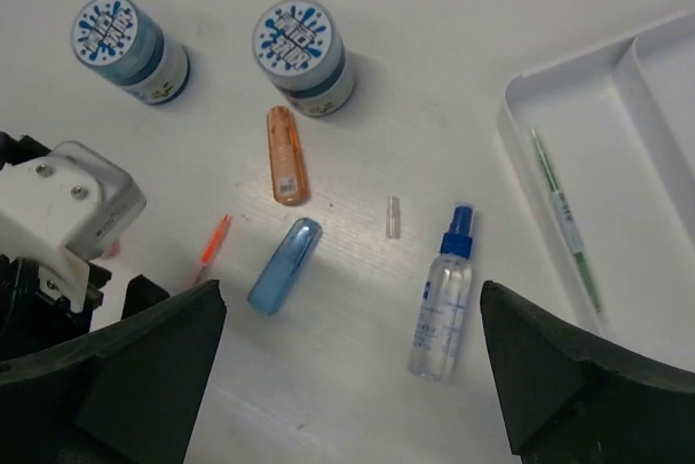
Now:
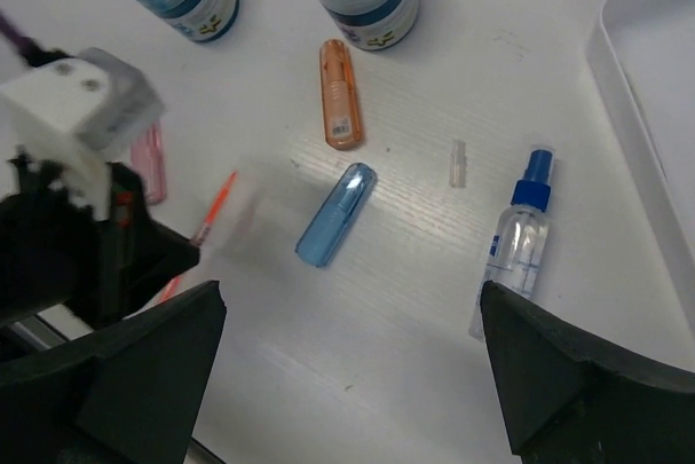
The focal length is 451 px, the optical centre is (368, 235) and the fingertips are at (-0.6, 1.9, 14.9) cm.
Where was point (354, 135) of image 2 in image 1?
[300, 193]
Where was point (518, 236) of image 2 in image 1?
[446, 281]
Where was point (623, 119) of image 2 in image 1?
[528, 179]
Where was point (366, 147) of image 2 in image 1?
[311, 203]
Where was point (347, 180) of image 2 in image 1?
[295, 233]
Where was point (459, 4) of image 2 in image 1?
[389, 76]
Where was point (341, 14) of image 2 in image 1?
[286, 89]
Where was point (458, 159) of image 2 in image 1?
[393, 213]
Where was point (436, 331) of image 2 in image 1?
[380, 369]
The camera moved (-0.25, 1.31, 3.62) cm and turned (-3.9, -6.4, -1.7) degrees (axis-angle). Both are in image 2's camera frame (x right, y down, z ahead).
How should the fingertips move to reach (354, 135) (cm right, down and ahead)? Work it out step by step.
Match in image 1: (300, 193)
Lens distortion: small
Without the rotation = (300, 193) rotated by (3.9, 6.4, 1.7) degrees = (352, 161)
Shift in y = 161 - 135 = 26 px
Pixels from centre = 161 - 235 = -74 px
Depth = (focal length × move down - pixels from centre × move ahead) / shift = (451 × 1.31 - (-74) × 3.62) / 26 = (590.81 - (-267.88)) / 26 = 858.69 / 26 = 33.0 cm
Right of the camera = (x - centre x) × depth / focal length = (354 - 368) × 33.0 / 451 = -1.0 cm
Down from the camera = (y - centre y) × depth / focal length = (135 - 235) × 33.0 / 451 = -7.3 cm
Offset = (right, down, depth) - fingertips = (-1.0, -7.3, 33.0) - (-0.6, 1.9, 14.9) = (-0.4, -9.2, 18.1) cm
Is that point where the fingertips would close? no
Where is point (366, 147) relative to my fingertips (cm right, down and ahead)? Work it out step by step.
Match in image 1: (311, 203)
Lens distortion: small
Without the rotation = (311, 203) rotated by (3.9, 6.4, 1.7) degrees = (363, 171)
Shift in y = 171 - 147 = 24 px
Pixels from centre = 171 - 235 = -64 px
Depth = (focal length × move down - pixels from centre × move ahead) / shift = (451 × 1.31 - (-64) × 3.62) / 24 = (590.81 - (-231.68)) / 24 = 822.49 / 24 = 34.3 cm
Right of the camera = (x - centre x) × depth / focal length = (366 - 368) × 34.3 / 451 = -0.2 cm
Down from the camera = (y - centre y) × depth / focal length = (147 - 235) × 34.3 / 451 = -6.7 cm
Offset = (right, down, depth) - fingertips = (-0.2, -6.7, 34.3) - (-0.6, 1.9, 14.9) = (0.4, -8.6, 19.4) cm
Is that point where the fingertips would close? no
